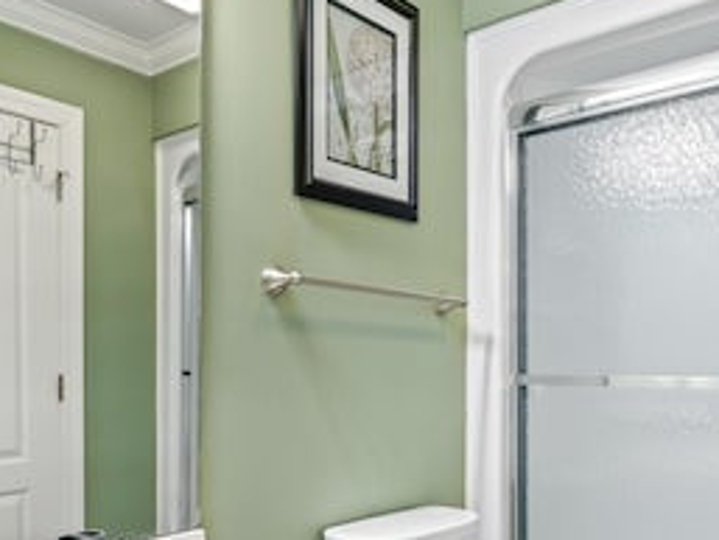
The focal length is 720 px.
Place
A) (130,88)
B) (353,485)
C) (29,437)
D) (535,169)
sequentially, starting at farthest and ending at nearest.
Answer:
(535,169), (353,485), (130,88), (29,437)

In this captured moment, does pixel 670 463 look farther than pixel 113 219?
Yes

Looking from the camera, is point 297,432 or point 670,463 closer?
point 297,432

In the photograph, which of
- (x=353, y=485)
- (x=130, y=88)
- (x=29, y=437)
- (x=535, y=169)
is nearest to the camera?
(x=29, y=437)

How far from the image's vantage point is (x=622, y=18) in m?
1.90

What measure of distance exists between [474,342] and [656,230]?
1.85 ft

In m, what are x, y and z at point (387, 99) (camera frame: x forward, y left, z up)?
(1.82, -0.07, 0.39)

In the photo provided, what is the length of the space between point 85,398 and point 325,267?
23.9 inches

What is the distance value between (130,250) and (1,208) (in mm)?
217

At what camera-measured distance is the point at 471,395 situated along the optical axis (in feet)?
6.62

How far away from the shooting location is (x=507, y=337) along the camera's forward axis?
2.04m

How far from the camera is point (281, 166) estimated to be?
60.0 inches

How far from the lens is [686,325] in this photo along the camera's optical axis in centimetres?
190

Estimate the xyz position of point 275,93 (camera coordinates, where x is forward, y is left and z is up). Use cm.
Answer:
(154, 17, 34)

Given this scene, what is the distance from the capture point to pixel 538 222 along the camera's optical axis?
210cm

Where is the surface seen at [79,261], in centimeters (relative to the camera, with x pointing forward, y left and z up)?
(119, 46, 0)

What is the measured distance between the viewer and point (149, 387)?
4.10ft

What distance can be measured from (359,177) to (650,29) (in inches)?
33.0

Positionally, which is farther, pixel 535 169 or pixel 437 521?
pixel 535 169

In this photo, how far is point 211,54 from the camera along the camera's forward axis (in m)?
1.43

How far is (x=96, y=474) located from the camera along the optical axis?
3.81 ft

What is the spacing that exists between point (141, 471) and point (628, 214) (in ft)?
4.80

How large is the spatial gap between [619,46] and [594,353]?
2.65ft
